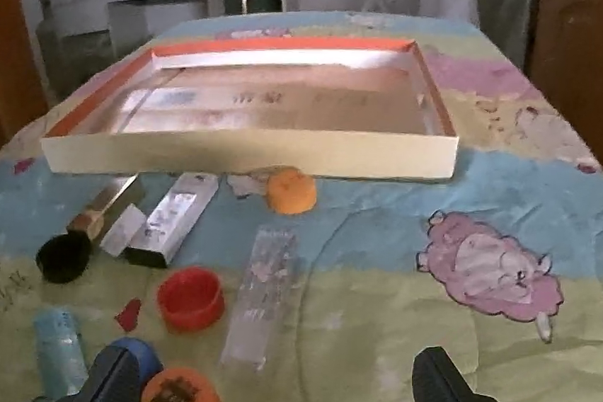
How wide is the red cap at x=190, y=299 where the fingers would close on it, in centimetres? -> approx. 3.1cm
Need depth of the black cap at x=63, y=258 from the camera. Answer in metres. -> approx. 0.223m
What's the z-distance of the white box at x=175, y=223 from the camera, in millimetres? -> approx. 240mm
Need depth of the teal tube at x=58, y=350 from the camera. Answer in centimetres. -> approx. 17.6cm
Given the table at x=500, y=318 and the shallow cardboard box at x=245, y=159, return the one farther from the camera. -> the shallow cardboard box
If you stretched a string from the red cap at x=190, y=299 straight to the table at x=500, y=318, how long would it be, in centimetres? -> approx. 14.6cm
